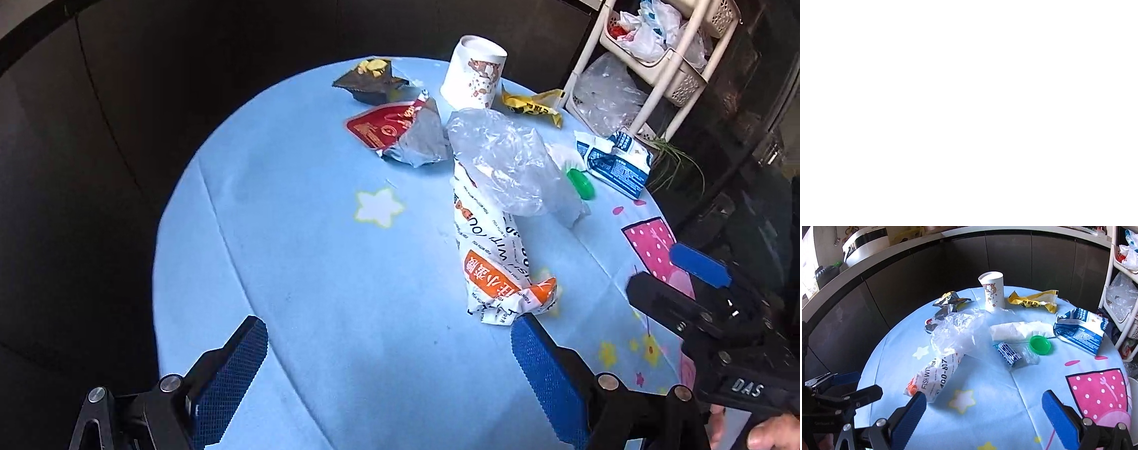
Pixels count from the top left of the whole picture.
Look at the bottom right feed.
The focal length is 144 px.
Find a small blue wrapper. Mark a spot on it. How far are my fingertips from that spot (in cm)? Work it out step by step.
Where the fingertips would meet: pixel (985, 390), depth ~ 12.9 cm
Small blue wrapper: pixel (1009, 354), depth ~ 21.4 cm
Forward = object depth - fingertip depth = 21.4 - 12.9 = 8.5 cm
Right of the fingertips ~ 3.6 cm
Down from the fingertips ~ -3.1 cm
Distance = sqrt(forward**2 + right**2 + down**2) = sqrt(8.5**2 + 3.6**2 + (-3.1)**2) = 9.7 cm
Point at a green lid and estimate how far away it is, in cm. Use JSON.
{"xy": [1040, 345], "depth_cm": 23.3}
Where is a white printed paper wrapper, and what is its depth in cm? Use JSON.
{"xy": [935, 375], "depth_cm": 18.3}
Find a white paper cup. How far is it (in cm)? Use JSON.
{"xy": [992, 291], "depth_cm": 28.1}
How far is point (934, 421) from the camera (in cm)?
17.0
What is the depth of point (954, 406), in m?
0.184
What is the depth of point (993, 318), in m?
0.305
